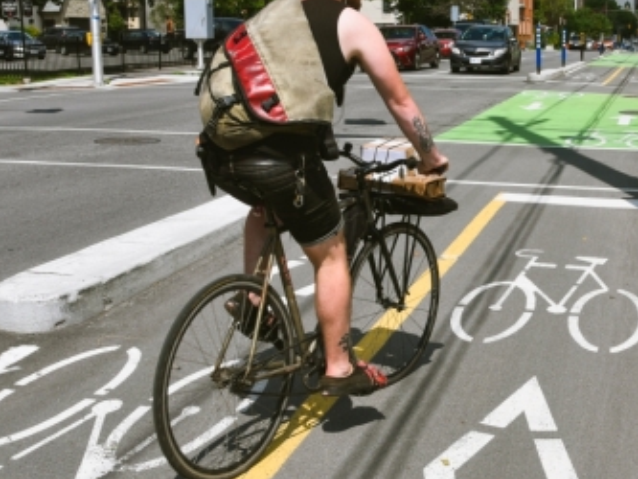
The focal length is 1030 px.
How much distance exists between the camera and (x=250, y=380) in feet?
13.2

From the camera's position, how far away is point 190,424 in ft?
14.3

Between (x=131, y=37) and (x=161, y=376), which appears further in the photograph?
(x=131, y=37)

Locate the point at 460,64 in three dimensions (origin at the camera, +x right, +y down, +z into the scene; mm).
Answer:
(4696, -5810, 33767)

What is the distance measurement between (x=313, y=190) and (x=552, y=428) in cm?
155

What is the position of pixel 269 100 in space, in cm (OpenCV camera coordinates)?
(-18, -50, 371)

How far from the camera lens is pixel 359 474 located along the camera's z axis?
407cm

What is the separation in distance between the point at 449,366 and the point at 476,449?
1.04 m

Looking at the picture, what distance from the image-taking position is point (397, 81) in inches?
155

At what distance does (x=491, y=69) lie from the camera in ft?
111

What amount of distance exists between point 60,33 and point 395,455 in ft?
175

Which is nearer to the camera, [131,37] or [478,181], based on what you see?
[478,181]

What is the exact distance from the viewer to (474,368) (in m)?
5.24

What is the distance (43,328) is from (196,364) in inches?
89.6

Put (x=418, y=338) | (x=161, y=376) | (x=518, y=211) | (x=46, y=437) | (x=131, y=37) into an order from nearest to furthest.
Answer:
(x=161, y=376) < (x=46, y=437) < (x=418, y=338) < (x=518, y=211) < (x=131, y=37)

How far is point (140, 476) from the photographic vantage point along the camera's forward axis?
408cm

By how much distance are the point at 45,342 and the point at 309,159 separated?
8.21 feet

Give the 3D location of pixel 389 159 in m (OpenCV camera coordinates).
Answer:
(0.33, -0.37, 4.76)

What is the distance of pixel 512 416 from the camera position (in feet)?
15.1

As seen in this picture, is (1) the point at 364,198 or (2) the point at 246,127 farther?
(1) the point at 364,198

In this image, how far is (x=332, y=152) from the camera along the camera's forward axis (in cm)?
405

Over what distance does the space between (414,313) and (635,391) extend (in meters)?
1.20

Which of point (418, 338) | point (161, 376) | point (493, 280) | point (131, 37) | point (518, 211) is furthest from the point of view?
point (131, 37)
